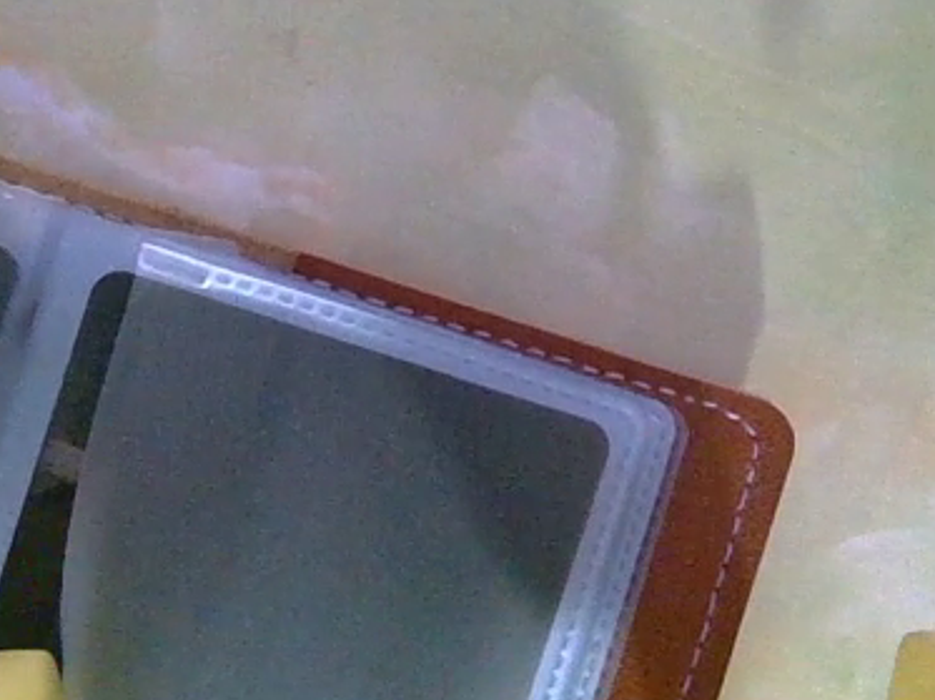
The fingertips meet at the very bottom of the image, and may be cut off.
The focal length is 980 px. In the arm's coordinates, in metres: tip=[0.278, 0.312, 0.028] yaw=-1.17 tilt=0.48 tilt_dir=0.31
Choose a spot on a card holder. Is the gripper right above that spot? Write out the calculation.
Card holder: pixel (249, 445)
Where the gripper would land: (478, 683)
Offset right in the image ≈ -0.021 m
Offset up in the image ≈ 0.024 m
Image right, in the arm's axes = (cos(yaw), sin(yaw)) = (cos(-1.17), sin(-1.17)) = (0.390, -0.921)
Image up, in the arm's axes = (-sin(yaw), cos(yaw)) = (0.921, 0.390)
Move = offset right * image right + offset up * image up = -0.021 * (0.390, -0.921) + 0.024 * (0.921, 0.390) = (0.014, 0.029) m
Target = tip + move = (0.278, 0.312) + (0.014, 0.029) = (0.292, 0.341) m
Distance to move = sqrt(0.014^2 + 0.029^2) = 0.032 m
Lined up (within 0.02 m)? 0.032 >= 0.02, so no
